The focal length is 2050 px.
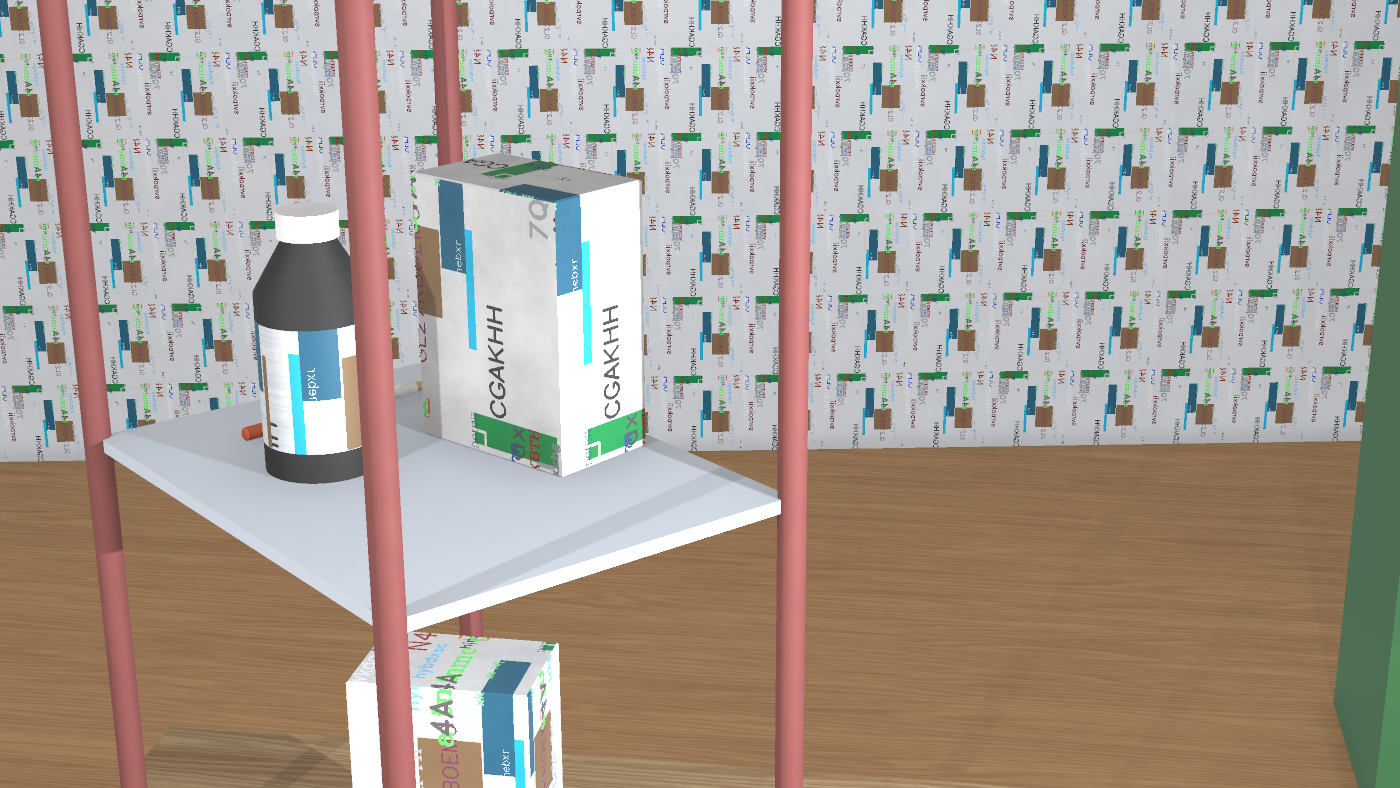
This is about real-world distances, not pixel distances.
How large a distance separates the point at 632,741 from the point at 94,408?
1872mm

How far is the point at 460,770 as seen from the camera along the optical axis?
1044 mm

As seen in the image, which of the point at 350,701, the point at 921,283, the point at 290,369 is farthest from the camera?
the point at 921,283

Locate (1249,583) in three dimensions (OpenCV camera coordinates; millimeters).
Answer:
(897, 309, 3342)

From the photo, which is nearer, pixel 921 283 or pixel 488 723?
pixel 488 723

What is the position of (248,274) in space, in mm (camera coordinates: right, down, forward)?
(-839, -222, 3803)

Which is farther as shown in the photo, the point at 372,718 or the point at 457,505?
the point at 372,718

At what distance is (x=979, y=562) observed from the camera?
342.8 centimetres

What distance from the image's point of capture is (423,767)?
41.24 inches

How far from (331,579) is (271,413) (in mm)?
135

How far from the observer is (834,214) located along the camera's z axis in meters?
3.803

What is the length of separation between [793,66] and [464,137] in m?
2.891

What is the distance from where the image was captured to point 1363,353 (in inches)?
154.54

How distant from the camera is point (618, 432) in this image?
102.2 centimetres

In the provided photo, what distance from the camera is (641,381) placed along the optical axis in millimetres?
1027

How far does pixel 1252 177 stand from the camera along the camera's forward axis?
380.7 cm

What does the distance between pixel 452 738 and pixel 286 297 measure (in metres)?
0.243

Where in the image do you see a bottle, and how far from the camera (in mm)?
[308, 350], 970 mm
